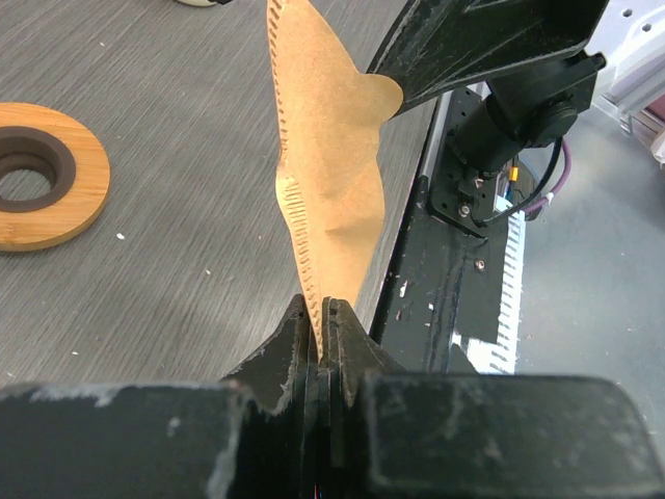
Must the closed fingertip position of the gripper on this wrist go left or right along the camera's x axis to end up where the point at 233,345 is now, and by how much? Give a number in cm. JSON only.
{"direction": "left", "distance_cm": 6.3}

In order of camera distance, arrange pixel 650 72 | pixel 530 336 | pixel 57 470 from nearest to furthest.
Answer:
pixel 57 470, pixel 530 336, pixel 650 72

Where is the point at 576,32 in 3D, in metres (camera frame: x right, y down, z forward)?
(0.079, -0.070, 0.145)

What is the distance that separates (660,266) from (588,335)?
0.643ft

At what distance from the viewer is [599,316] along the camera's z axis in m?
0.466

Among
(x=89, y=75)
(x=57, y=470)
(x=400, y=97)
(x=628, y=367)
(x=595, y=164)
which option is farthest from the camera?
(x=595, y=164)

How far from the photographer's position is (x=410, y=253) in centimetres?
39.8

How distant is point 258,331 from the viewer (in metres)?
0.311

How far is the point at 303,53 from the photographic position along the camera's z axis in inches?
4.22

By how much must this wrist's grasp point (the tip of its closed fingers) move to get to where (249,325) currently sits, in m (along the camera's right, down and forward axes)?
(-0.053, 0.034, 0.161)

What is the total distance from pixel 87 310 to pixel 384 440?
0.940 feet

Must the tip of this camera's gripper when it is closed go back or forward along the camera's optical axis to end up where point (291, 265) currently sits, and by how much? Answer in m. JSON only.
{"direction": "forward", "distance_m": 0.196}

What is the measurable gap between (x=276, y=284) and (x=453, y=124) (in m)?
0.281

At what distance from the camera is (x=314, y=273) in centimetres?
12.5

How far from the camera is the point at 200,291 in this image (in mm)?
307

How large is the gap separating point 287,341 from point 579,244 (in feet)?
1.630

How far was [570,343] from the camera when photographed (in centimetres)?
43.2

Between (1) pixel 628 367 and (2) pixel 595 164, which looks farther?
(2) pixel 595 164

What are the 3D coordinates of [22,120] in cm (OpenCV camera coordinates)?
(-19.7, -8.2, 28.2)

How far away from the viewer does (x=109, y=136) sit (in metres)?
0.329

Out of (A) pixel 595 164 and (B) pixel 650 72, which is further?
(B) pixel 650 72

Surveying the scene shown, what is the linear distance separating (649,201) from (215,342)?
0.619 m

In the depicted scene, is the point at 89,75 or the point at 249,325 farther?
the point at 89,75

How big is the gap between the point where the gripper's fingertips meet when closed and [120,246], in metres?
0.203

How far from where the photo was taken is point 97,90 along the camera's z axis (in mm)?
340

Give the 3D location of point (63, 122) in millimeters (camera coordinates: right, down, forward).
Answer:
(-177, -84, 292)

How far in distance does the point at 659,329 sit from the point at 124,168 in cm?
56.6
